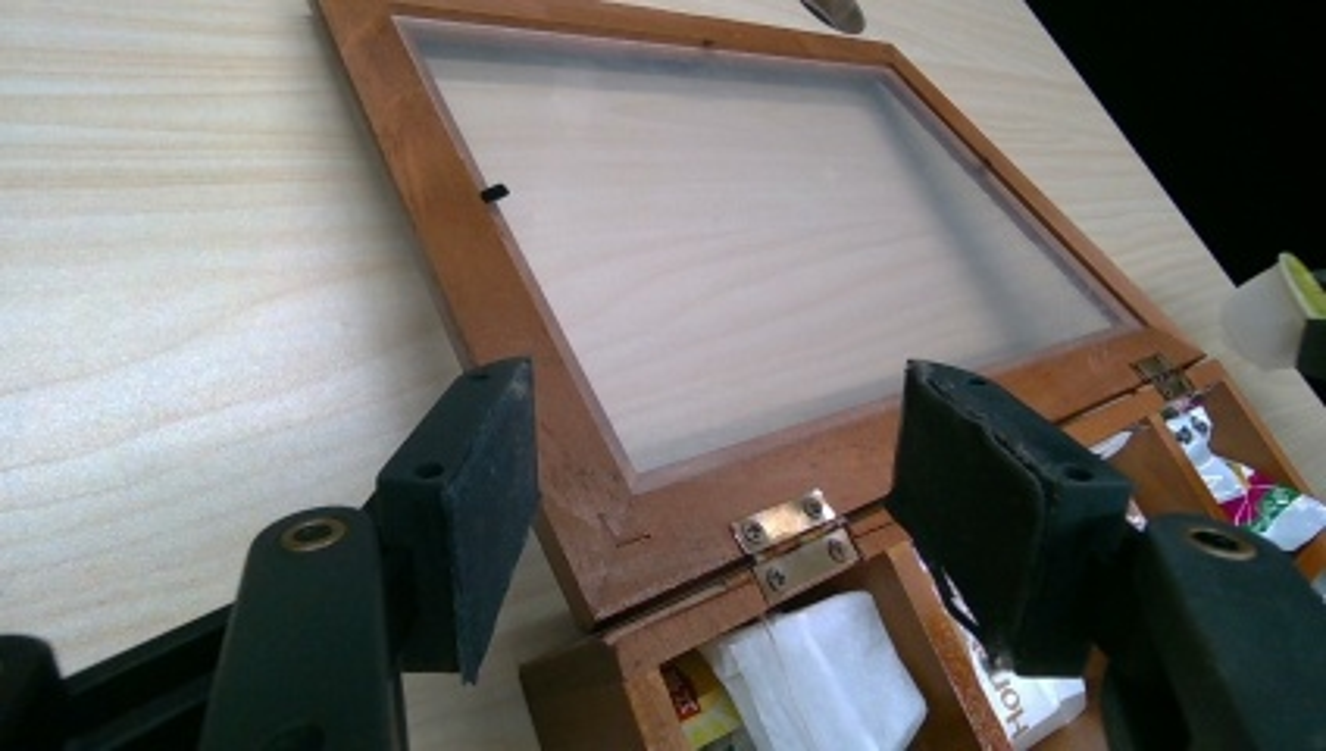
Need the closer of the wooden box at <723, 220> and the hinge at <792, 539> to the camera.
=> The hinge.
